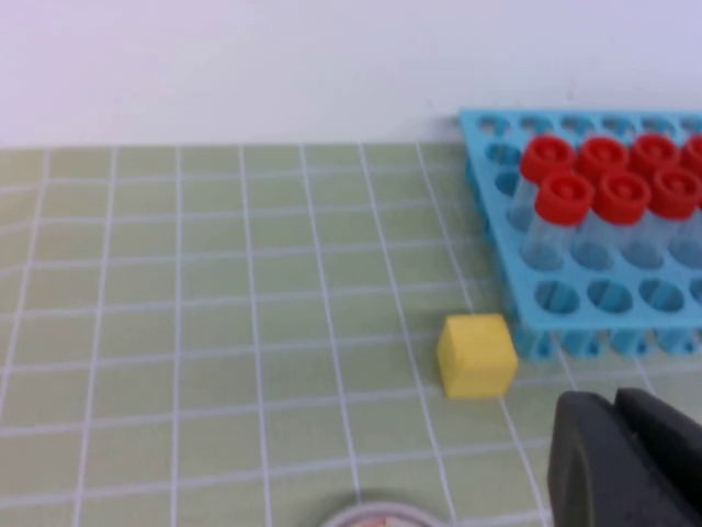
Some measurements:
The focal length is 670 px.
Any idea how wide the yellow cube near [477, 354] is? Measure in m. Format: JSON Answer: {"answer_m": 0.053}
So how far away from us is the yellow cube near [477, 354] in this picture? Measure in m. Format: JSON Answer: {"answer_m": 0.403}
